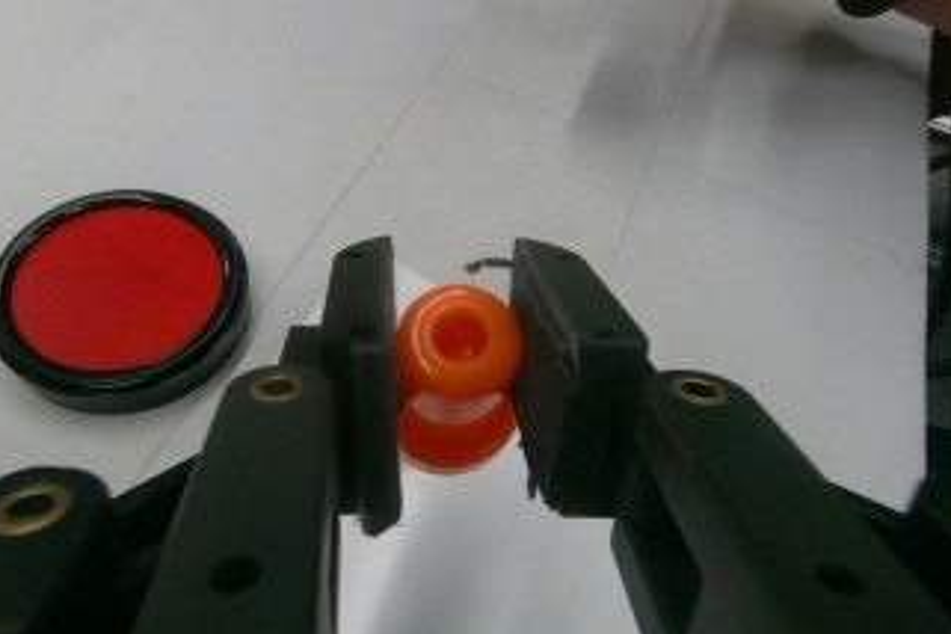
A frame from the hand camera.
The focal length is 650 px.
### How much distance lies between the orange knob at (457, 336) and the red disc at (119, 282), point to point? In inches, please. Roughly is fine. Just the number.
4

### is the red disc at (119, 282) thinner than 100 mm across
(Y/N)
Y

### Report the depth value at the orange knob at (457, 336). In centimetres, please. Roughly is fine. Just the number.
10

